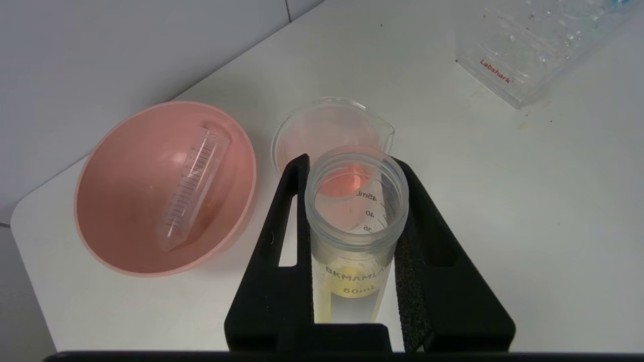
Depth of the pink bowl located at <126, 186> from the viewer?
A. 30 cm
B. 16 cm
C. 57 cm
A
